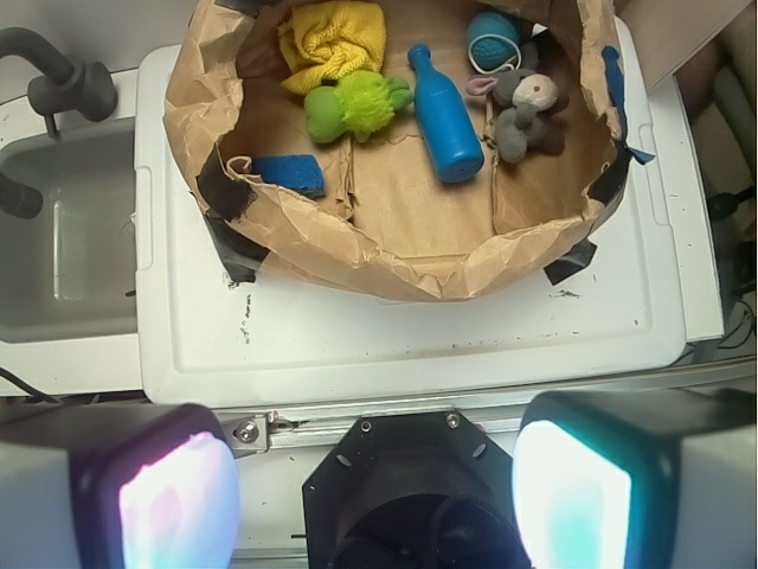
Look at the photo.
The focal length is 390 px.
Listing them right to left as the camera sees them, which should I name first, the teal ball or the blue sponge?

The teal ball.

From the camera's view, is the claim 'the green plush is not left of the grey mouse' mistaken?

Yes.

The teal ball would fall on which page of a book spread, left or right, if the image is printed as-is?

Right.

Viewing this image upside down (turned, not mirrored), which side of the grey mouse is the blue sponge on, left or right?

Right.

